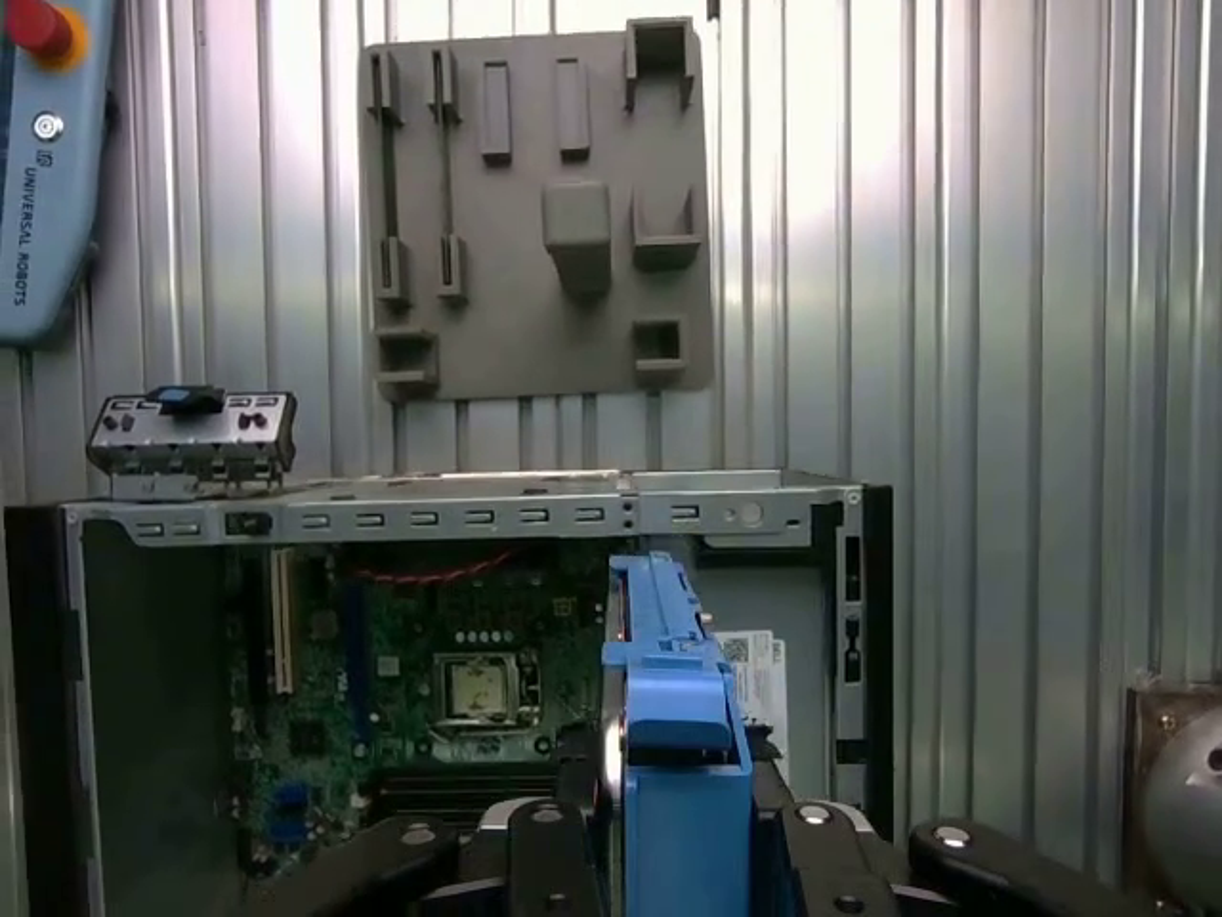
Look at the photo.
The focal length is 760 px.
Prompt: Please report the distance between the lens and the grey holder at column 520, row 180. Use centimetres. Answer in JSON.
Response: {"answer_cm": 45.7}

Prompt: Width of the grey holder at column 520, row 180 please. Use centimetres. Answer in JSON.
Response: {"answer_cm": 20.4}

